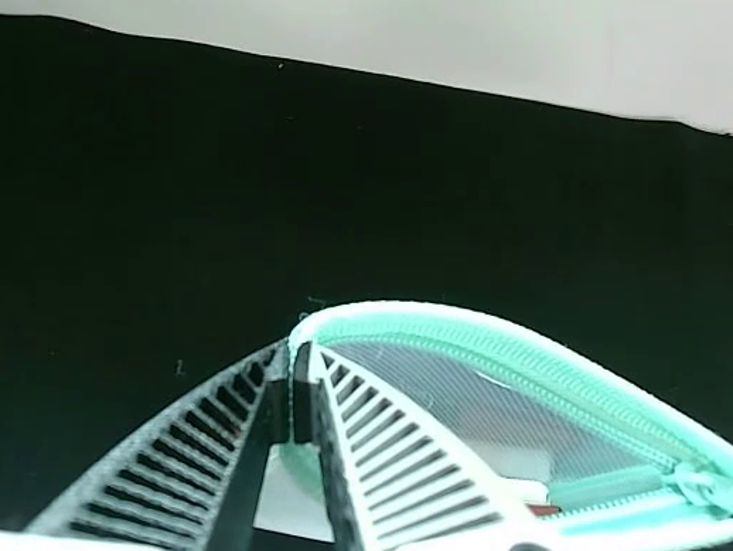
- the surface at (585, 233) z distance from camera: 332mm
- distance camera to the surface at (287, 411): 131mm
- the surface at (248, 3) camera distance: 294mm
